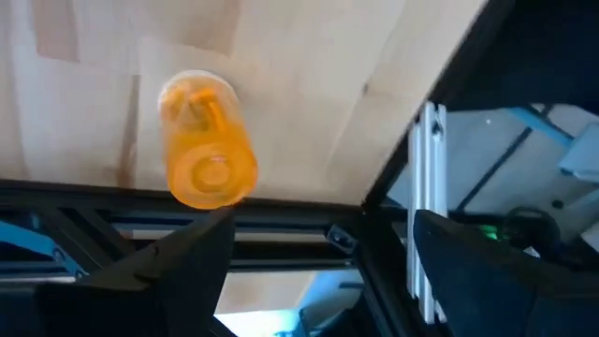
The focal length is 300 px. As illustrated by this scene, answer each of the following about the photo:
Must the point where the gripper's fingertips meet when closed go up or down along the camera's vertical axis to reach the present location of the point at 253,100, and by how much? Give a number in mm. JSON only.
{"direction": "up", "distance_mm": 64}

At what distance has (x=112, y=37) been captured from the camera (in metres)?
0.151

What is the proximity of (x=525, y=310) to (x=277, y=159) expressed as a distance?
0.598ft

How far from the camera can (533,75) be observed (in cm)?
24.8

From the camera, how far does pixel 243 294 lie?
1.030 feet

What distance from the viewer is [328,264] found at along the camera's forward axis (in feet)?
0.934

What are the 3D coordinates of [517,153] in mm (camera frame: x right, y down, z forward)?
(714, -57, 995)

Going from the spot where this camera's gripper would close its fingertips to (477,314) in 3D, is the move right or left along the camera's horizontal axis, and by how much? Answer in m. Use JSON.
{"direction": "right", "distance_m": 0.034}

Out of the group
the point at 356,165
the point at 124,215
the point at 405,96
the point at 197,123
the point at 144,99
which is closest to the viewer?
the point at 197,123

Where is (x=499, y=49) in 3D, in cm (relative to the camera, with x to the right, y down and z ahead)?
(14.6, -9.0, 22.2)

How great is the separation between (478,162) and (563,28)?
0.843m

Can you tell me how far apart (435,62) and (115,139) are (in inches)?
8.59

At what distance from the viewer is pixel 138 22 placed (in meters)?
0.150

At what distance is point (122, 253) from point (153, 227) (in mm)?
36

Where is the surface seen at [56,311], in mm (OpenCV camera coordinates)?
(-31, 18, 38)

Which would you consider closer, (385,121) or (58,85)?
(58,85)

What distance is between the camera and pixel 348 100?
213mm

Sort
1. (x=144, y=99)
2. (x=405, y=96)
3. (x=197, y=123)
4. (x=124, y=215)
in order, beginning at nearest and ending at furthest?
(x=197, y=123)
(x=144, y=99)
(x=124, y=215)
(x=405, y=96)

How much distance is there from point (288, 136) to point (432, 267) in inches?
5.66

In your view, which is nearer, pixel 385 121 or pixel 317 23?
pixel 317 23

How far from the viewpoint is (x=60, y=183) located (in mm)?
190

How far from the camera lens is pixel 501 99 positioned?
255mm

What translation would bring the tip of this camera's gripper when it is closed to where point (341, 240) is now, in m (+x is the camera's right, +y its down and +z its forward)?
(0.024, 0.041, 0.154)

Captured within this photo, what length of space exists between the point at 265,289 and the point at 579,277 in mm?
292

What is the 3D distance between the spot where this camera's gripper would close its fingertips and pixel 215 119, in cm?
7.5

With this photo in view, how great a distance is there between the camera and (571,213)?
1335 mm

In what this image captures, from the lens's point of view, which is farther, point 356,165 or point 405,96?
point 356,165
